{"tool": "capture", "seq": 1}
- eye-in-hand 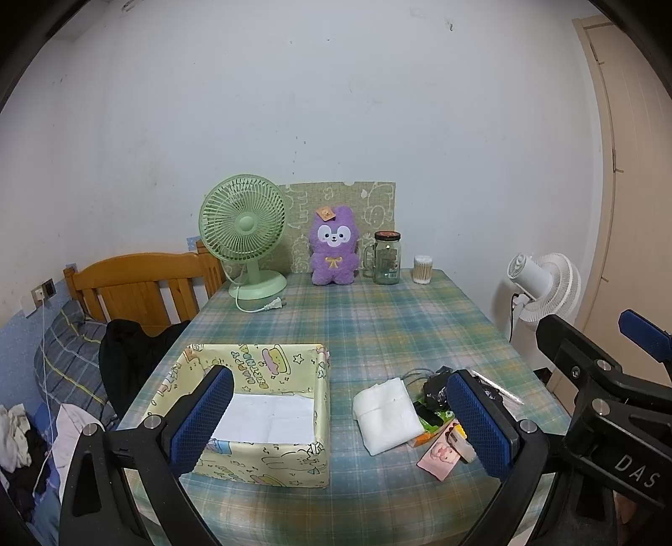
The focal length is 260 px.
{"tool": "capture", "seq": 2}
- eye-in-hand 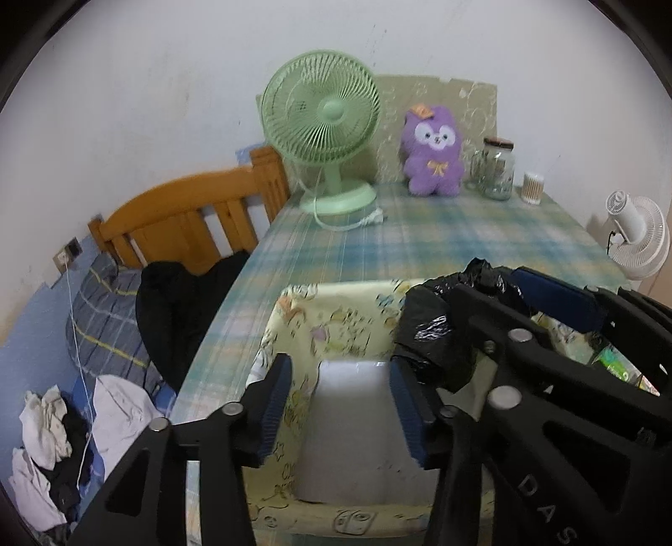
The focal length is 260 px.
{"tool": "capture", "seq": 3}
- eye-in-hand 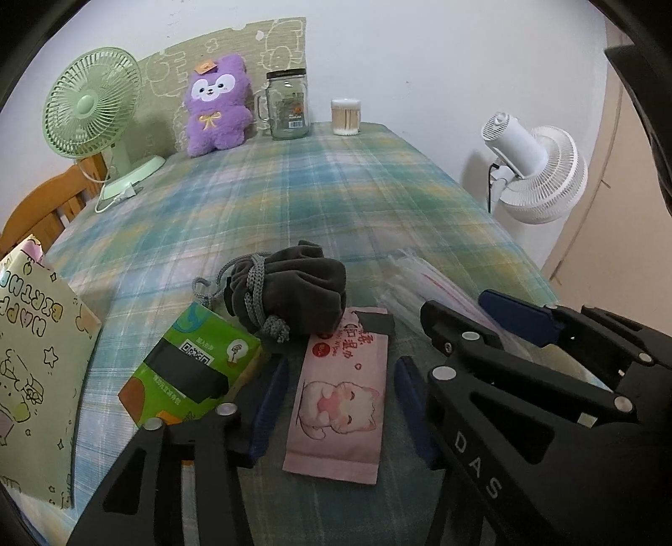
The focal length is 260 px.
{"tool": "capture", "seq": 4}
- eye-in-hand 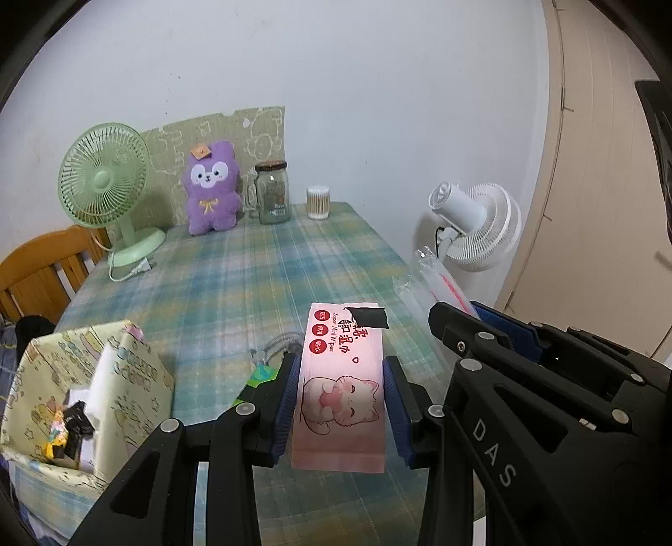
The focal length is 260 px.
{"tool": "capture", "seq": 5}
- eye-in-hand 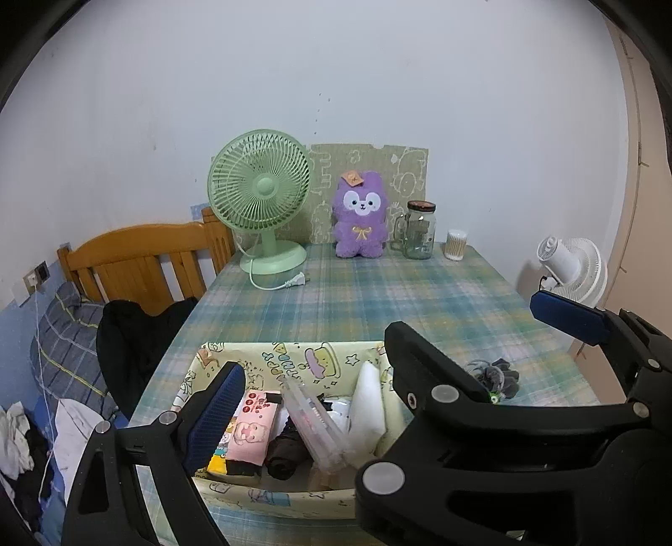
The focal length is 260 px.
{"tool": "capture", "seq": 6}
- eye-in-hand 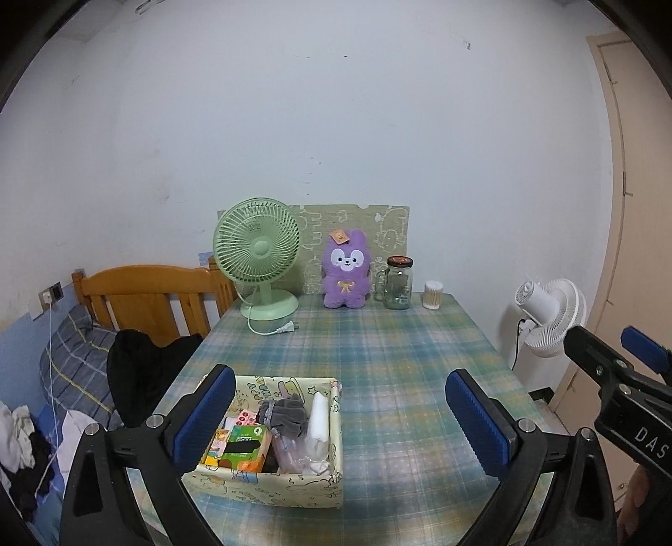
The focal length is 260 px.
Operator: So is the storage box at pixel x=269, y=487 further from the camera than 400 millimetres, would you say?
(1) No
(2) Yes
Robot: 1
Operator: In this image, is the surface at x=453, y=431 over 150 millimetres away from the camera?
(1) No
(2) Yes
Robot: 2
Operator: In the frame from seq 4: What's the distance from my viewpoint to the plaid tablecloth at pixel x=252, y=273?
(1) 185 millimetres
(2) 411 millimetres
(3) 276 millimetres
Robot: 2
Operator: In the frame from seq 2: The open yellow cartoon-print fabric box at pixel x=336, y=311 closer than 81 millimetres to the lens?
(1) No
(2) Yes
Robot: 1
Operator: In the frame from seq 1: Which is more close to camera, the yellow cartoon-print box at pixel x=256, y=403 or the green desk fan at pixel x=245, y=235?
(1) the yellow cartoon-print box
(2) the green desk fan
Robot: 1
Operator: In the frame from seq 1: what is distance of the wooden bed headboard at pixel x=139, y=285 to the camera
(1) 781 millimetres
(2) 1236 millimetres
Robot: 1
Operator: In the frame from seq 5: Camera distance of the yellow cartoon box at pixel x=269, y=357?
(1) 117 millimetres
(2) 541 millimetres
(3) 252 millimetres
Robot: 3
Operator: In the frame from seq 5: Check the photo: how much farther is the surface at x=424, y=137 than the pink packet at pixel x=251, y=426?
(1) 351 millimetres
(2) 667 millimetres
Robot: 1
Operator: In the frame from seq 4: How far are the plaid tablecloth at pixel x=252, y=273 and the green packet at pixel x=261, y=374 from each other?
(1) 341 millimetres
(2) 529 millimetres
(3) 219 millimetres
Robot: 3
